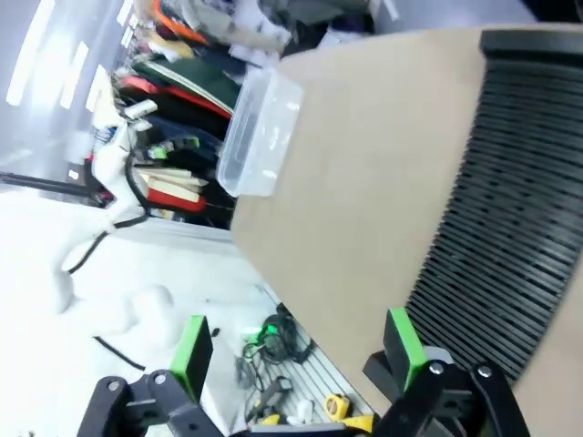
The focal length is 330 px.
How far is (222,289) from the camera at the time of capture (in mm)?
2154

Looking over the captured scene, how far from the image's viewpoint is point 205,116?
1844 millimetres

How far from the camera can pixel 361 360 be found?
47.6 centimetres

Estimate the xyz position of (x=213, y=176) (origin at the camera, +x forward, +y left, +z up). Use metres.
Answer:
(2.078, 0.512, 0.321)

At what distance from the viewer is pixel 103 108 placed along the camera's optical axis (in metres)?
1.65

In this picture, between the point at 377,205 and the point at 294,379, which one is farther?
the point at 294,379

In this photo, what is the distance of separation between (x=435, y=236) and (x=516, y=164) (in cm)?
13.6

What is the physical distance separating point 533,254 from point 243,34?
3395mm

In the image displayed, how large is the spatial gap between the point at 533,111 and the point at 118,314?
100.1 cm

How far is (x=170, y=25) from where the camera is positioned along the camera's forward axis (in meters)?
2.72

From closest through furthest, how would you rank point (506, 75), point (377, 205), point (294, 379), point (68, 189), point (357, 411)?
point (506, 75) → point (377, 205) → point (357, 411) → point (294, 379) → point (68, 189)

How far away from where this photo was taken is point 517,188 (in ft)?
0.96

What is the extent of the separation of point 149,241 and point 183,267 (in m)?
0.27

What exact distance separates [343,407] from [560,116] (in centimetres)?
65.2

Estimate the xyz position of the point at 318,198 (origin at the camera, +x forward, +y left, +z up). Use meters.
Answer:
(0.660, -0.052, 0.054)

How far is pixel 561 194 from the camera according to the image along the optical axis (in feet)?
0.81

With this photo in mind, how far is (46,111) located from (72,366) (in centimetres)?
350.4

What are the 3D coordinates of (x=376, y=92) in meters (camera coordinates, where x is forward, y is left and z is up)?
(0.550, -0.153, 0.242)

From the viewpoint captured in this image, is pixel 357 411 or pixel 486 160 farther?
pixel 357 411

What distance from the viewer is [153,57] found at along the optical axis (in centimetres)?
161.7

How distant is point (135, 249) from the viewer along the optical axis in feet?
6.04

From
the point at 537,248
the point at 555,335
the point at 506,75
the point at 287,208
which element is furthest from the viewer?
the point at 287,208
